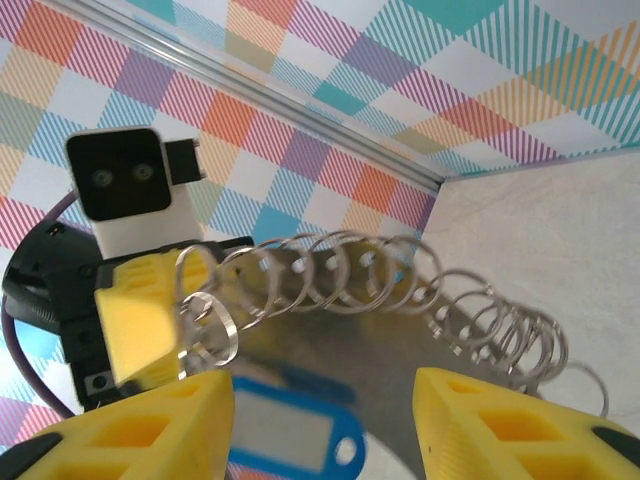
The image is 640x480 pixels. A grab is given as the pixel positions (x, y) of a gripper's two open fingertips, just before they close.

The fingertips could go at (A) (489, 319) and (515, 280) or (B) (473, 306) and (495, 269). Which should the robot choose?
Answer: B

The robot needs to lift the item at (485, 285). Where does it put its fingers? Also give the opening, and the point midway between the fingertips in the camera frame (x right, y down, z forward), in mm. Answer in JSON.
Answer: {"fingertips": [[473, 297], [490, 274]], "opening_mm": 46, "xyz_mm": [260, 70, 609]}

